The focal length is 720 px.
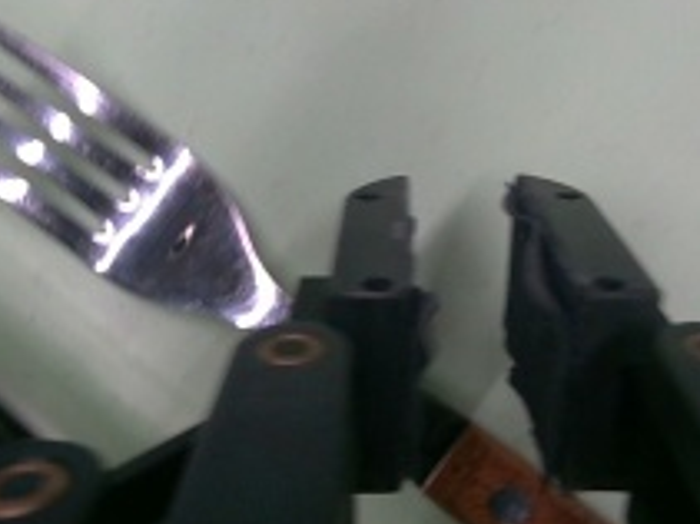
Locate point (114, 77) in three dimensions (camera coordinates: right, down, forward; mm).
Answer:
(-39, -31, 123)

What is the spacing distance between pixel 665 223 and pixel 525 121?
0.091ft

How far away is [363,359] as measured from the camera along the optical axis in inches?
3.11

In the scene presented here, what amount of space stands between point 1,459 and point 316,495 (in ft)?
0.095

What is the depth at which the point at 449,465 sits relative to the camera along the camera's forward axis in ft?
0.344

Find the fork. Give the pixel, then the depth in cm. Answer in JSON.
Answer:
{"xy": [107, 194], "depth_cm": 12.1}

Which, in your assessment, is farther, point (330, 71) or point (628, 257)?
point (330, 71)

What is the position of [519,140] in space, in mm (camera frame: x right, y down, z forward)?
(28, -20, 115)

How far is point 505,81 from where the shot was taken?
0.116 metres

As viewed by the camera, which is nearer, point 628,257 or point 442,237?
point 628,257

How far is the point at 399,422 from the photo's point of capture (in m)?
0.080

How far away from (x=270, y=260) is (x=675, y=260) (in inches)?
2.55

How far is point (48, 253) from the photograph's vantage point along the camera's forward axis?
0.121 m

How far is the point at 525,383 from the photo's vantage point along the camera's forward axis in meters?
0.091

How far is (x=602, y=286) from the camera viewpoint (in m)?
0.077

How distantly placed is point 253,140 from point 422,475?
6.0 cm

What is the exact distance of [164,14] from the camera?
0.123m

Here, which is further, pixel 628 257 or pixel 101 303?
pixel 101 303
